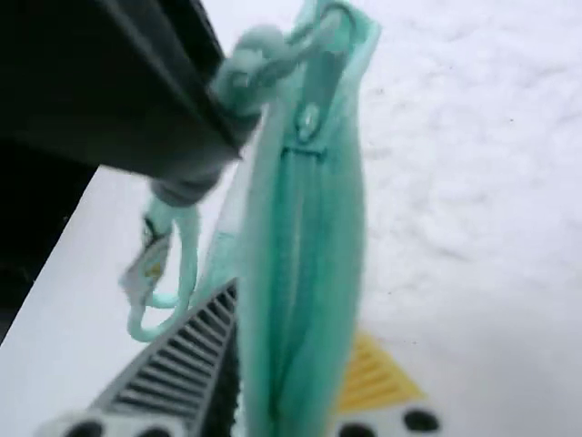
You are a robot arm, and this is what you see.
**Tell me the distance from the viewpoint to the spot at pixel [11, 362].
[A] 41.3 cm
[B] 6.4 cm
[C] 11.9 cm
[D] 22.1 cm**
[A] 41.3 cm

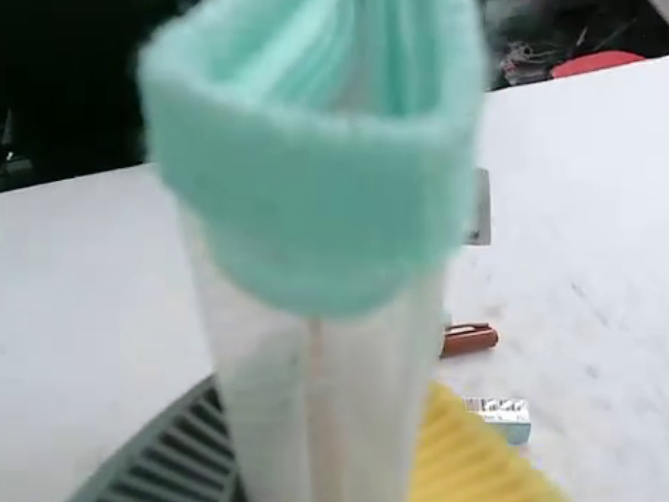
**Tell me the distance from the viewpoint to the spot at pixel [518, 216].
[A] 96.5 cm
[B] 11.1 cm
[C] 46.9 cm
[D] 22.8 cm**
[C] 46.9 cm

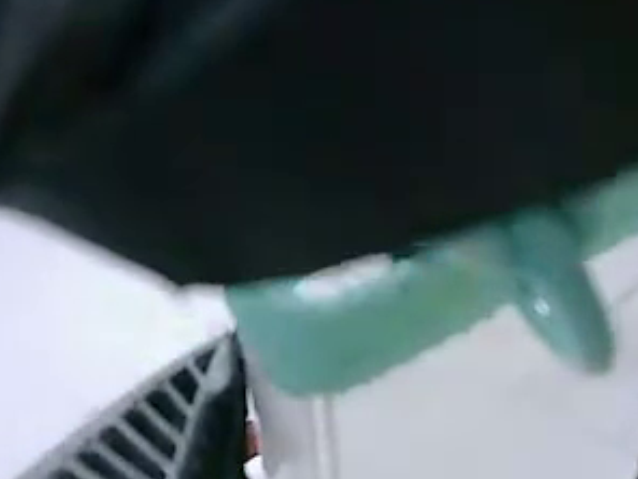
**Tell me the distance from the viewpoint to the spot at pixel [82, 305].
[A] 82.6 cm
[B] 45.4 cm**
[B] 45.4 cm

